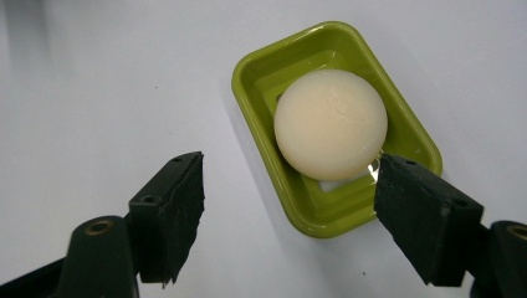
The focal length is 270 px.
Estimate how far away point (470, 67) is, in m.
0.20
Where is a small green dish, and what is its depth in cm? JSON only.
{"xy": [326, 212], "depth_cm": 16.6}
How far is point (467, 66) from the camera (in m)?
0.20
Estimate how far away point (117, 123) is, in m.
0.22
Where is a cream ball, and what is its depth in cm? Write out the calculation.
Pixel: (329, 114)
Edges: (274, 124), (387, 124)
Size in pixels = 387 - 274 = 113 px
True size ≈ 6.3 cm
Distance = focal length * true size / size in pixels = 270 * 6.3 / 113 = 15.1 cm
